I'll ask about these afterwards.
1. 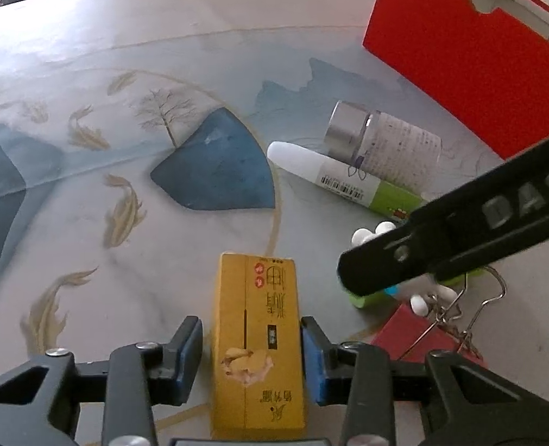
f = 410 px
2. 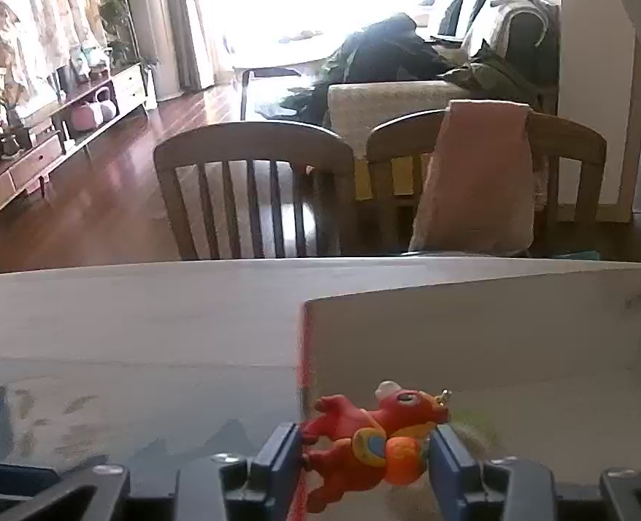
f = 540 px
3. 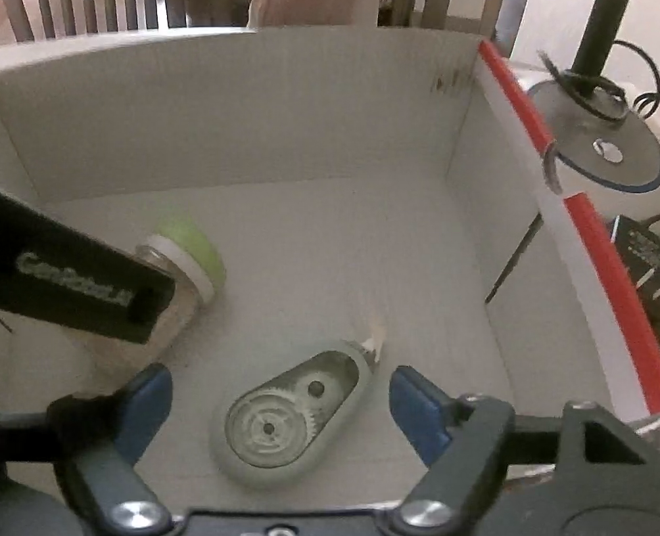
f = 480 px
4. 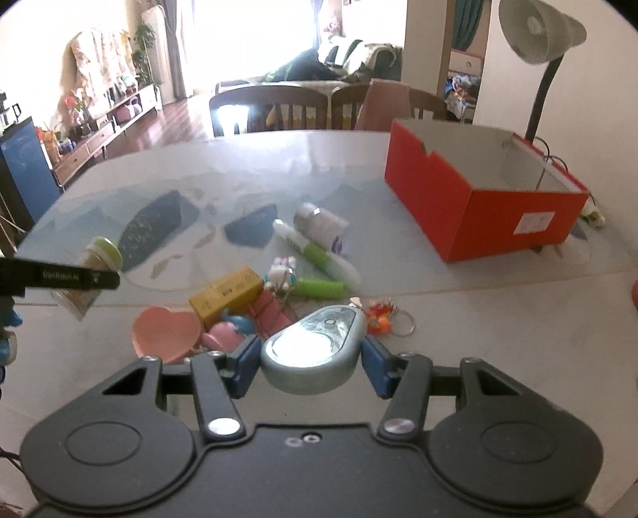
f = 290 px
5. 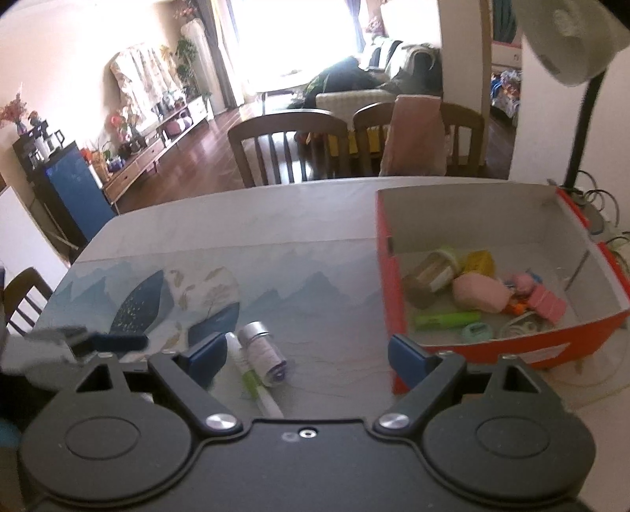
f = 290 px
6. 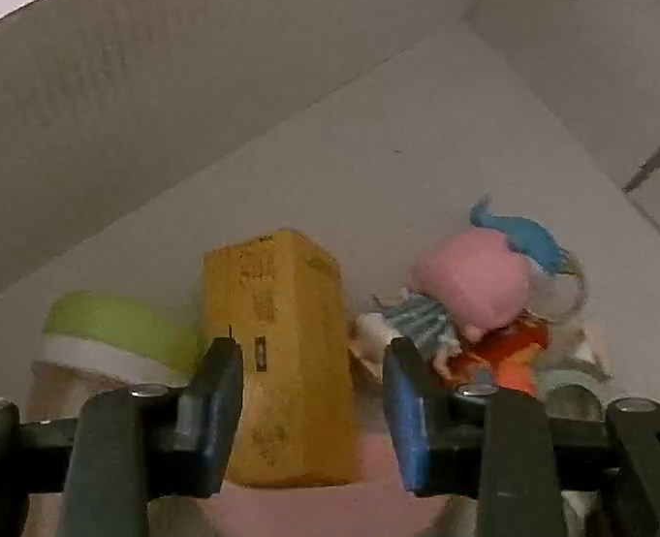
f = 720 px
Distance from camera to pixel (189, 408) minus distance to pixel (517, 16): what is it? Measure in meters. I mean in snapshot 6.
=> -0.147 m
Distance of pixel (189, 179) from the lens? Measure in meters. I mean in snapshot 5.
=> 2.656 m
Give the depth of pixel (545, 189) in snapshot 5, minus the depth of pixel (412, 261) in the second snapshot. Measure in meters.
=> -0.301 m
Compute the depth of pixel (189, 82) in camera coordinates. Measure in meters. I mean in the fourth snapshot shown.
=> 3.590 m
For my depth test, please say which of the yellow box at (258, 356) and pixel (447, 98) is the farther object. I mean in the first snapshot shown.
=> Pixel (447, 98)
